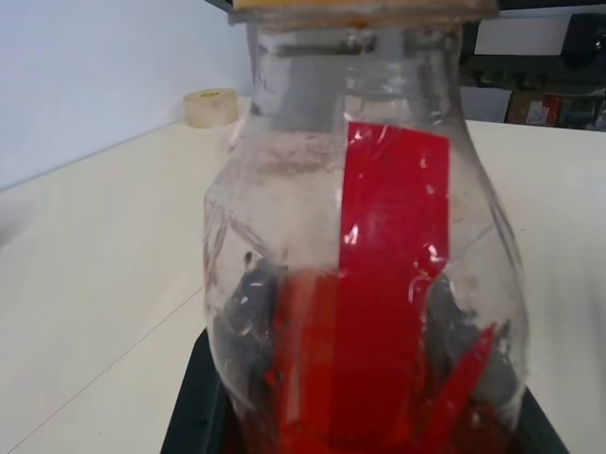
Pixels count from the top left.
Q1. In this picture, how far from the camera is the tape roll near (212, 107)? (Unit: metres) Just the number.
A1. 0.686

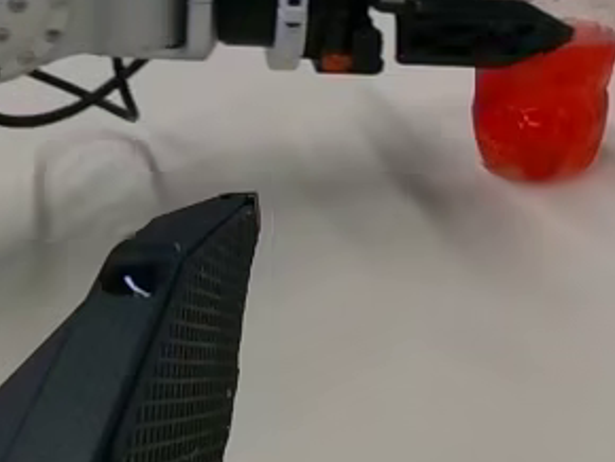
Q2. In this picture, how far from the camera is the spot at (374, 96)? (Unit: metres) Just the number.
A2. 0.460

